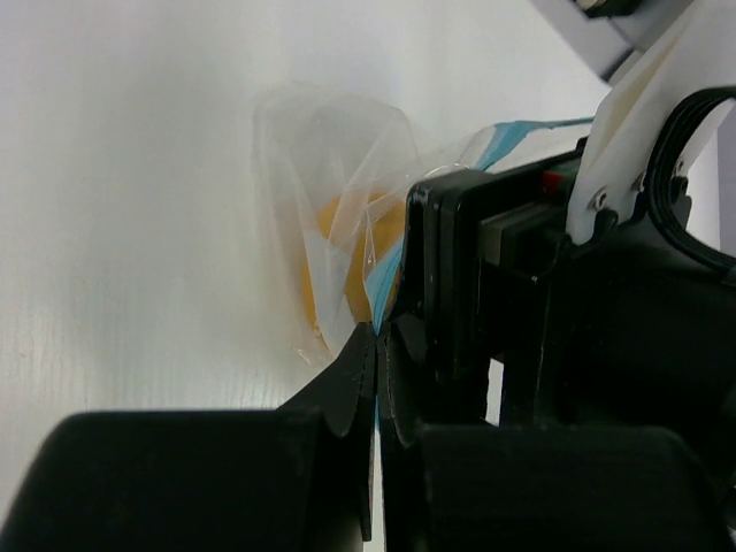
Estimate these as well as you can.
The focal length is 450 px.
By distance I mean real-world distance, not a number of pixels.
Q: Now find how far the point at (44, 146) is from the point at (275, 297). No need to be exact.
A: 12 centimeters.
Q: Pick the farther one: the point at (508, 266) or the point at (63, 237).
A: The point at (63, 237).
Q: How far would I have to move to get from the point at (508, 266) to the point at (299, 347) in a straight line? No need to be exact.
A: 18 centimeters.
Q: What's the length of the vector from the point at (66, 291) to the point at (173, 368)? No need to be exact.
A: 6 centimeters.
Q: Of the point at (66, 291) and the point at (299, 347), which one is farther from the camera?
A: The point at (299, 347).
